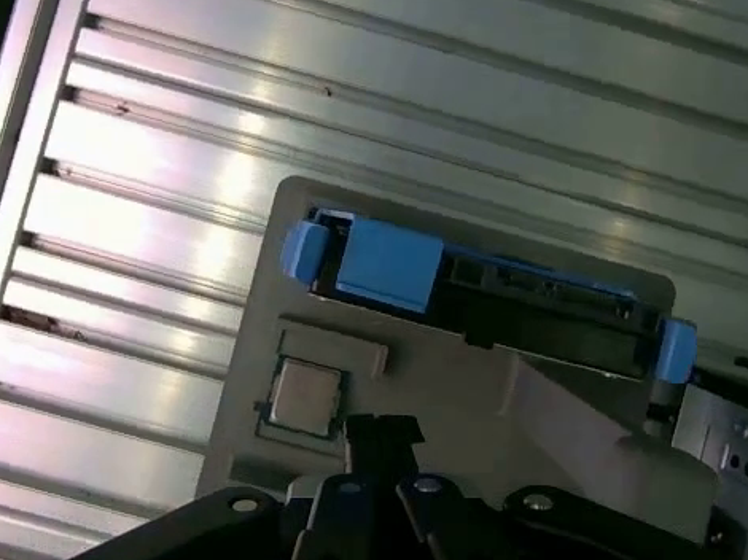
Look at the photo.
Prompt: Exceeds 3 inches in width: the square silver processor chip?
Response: No

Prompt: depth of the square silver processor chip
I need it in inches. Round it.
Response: 12

